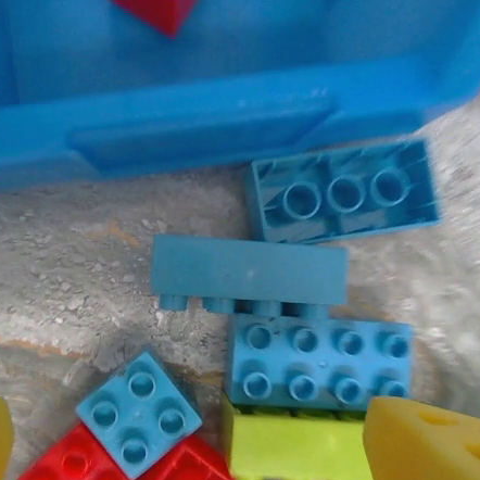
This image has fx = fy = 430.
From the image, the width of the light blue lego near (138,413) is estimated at 32 millimeters.
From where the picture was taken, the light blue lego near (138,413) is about 146 millimeters away.
